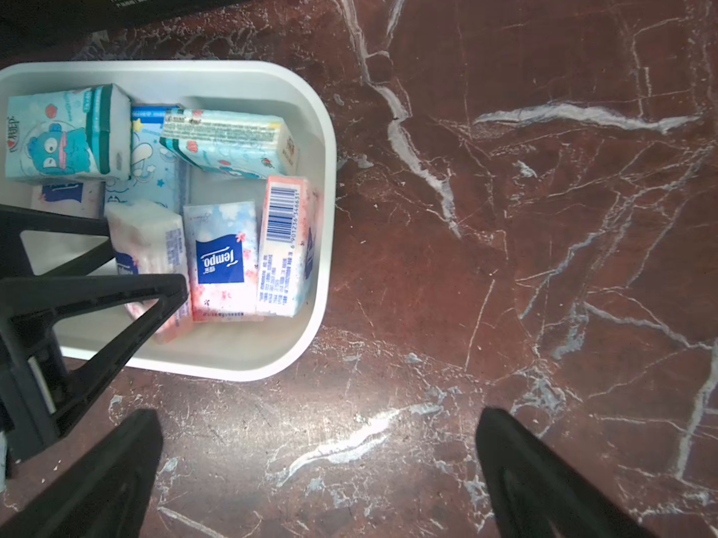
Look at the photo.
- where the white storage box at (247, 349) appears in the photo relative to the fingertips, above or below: Above
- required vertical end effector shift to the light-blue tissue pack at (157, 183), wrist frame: 1.4 centimetres up
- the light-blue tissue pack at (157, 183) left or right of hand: Left
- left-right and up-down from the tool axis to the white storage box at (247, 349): 4.3 centimetres to the left, 5.8 centimetres down
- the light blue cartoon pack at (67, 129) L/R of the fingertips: Left
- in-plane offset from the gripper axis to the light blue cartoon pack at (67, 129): 15.8 centimetres to the left, 4.9 centimetres up
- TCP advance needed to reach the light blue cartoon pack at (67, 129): 15.1 centimetres
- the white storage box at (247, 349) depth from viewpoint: 19.9 centimetres
